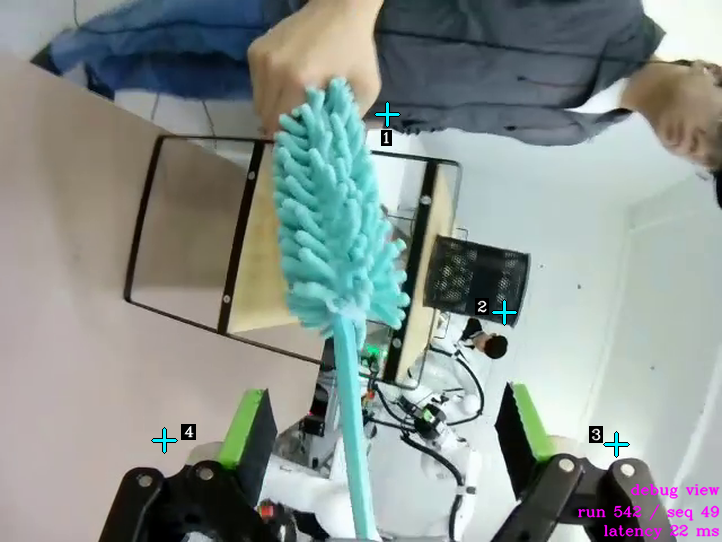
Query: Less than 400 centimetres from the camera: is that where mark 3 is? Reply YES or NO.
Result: YES
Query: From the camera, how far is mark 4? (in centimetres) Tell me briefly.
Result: Looks like 56 centimetres.
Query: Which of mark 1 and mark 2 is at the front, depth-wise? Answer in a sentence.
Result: Mark 2 is closer.
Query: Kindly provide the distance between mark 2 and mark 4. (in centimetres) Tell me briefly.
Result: Somewhere around 53 centimetres.
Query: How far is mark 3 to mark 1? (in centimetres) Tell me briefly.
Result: 292 centimetres or so.
